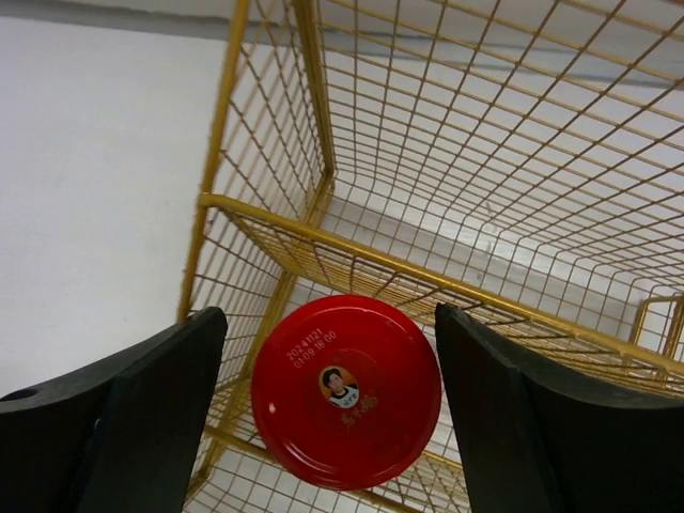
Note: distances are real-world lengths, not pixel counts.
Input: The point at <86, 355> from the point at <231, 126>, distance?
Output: My estimate is 21.1 cm.
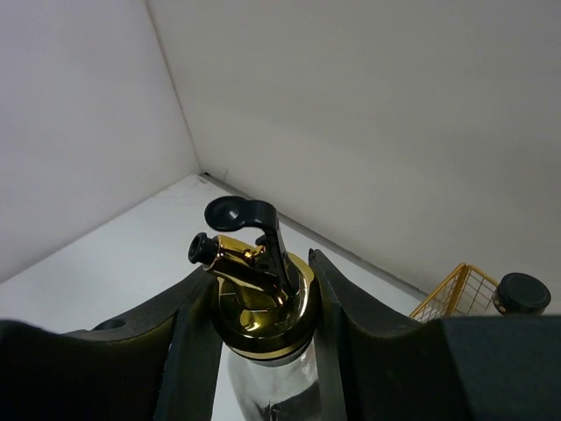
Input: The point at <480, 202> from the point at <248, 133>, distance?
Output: My estimate is 44.9 cm.
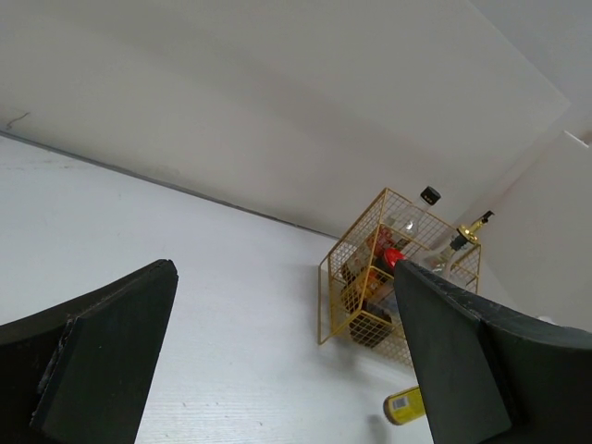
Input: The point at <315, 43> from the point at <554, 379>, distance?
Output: My estimate is 65.4 cm.
